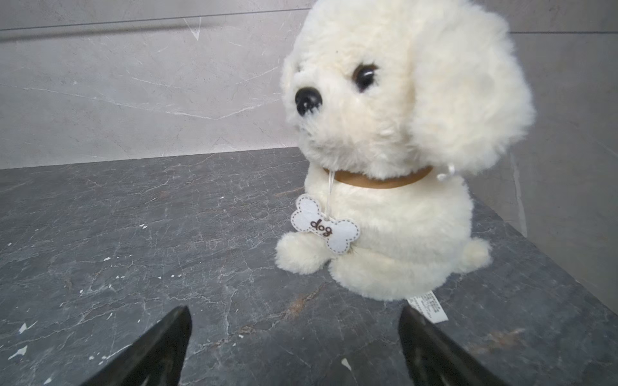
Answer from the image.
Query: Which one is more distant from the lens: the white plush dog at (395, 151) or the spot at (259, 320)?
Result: spot at (259, 320)
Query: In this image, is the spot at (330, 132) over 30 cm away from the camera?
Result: no
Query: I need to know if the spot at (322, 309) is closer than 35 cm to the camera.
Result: yes
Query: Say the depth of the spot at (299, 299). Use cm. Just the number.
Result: 20.1
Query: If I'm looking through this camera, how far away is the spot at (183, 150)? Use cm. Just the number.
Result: 48.0
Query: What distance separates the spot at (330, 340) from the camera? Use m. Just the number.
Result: 0.174
